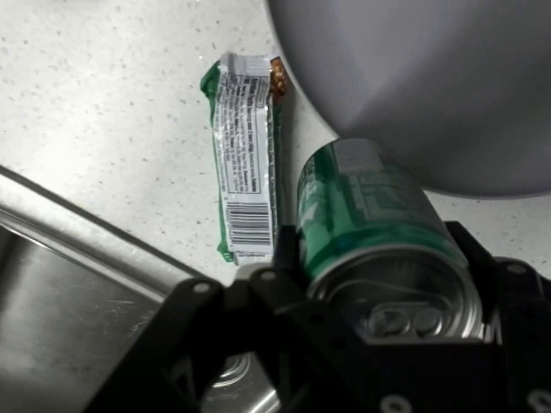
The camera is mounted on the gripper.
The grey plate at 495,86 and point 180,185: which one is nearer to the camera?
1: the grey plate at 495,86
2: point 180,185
1: the grey plate at 495,86
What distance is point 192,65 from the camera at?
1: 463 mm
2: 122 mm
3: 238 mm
3: 238 mm
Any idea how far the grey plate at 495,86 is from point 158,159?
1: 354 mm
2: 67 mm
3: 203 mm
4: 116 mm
3: 203 mm
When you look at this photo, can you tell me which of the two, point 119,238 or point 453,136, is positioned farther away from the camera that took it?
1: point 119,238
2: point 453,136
1: point 119,238
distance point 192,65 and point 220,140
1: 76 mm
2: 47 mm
2: 47 mm
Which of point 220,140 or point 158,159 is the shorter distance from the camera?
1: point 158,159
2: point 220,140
2: point 220,140
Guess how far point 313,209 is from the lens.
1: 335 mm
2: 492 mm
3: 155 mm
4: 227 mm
3: 155 mm
